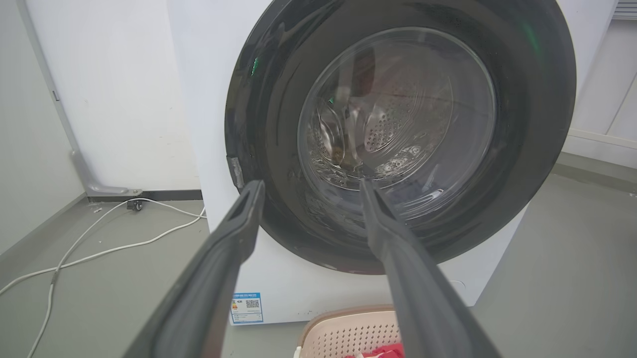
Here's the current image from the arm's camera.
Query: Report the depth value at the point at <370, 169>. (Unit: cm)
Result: around 44.8 cm
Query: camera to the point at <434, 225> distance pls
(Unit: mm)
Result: around 436 mm
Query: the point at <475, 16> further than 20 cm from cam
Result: yes
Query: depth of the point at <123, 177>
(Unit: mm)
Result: around 1020 mm
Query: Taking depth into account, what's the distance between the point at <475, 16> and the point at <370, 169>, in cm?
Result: around 26.4 cm
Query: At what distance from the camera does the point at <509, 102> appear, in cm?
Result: around 33.8 cm
